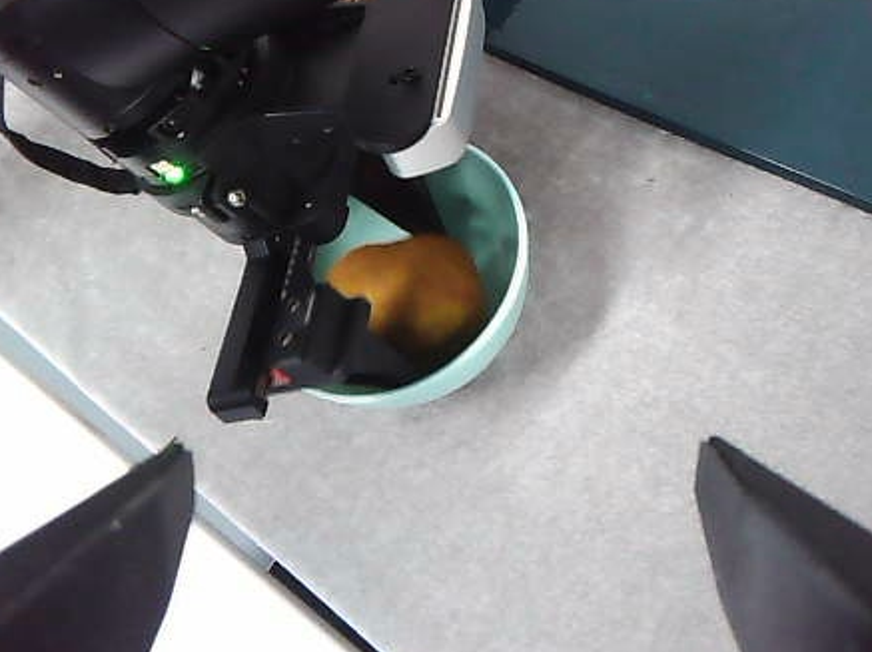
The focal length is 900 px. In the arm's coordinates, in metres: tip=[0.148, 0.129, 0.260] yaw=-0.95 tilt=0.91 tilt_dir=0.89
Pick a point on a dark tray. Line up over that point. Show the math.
Dark tray: at (789, 0)
Spot straight below the gripper: (657, 637)
Gap right in the picture ~ 0.089 m
Gap up in the picture ~ 0.264 m
Picture right, in the arm's axes = (cos(yaw), sin(yaw)) = (cos(-0.95), sin(-0.95)) = (0.582, -0.813)
Picture up, in the arm's axes = (-sin(yaw), cos(yaw)) = (0.813, 0.582)
Move = gap right * picture right + gap up * picture up = 0.089 * (0.582, -0.813) + 0.264 * (0.813, 0.582) = (0.266, 0.081) m
Target = tip + move = (0.148, 0.129) + (0.266, 0.081) = (0.414, 0.210) m
Distance to move = sqrt(0.266**2 + 0.081**2) = 0.278 m
Lined up before moving (within 0.02 m)? 0.278 >= 0.02, so no
